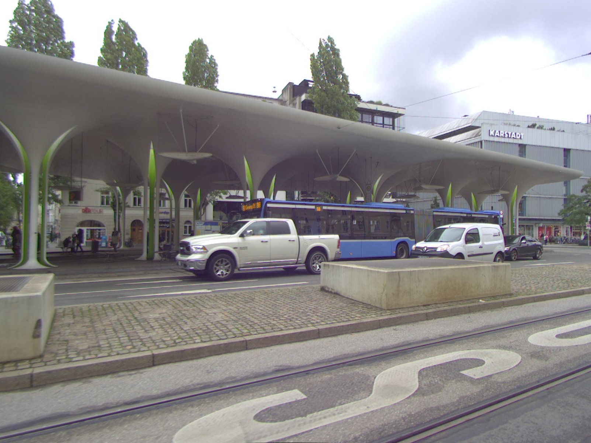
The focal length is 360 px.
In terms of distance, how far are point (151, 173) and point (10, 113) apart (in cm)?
805

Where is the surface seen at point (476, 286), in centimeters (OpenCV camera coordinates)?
(374, 128, 753)

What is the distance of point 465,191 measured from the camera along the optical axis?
39.3m

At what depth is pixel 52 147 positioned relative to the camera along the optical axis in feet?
49.3

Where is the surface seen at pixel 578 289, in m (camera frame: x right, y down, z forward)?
(7.02, 1.63, 9.07)

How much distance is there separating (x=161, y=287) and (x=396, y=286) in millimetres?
5596

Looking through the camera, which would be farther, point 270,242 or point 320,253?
point 320,253

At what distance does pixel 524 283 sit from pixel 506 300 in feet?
7.03

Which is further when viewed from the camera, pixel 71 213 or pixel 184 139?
pixel 71 213

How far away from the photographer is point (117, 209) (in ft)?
137

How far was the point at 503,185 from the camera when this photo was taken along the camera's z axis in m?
33.8

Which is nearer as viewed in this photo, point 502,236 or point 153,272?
point 153,272

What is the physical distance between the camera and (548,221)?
72.9 metres

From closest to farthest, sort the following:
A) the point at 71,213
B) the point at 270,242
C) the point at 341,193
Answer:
1. the point at 270,242
2. the point at 341,193
3. the point at 71,213

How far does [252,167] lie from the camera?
846 inches

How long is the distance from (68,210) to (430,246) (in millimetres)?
44858

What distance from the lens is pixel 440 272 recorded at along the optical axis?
6992mm

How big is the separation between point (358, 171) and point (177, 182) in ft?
48.1

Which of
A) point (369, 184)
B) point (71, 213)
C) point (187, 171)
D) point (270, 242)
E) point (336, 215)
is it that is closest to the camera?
point (270, 242)

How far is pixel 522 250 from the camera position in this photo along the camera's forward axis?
21.2 m

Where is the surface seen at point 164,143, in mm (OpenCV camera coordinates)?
(-7060, -4054, 19621)

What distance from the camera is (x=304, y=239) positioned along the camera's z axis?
12.6m

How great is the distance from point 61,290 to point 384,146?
18.6m
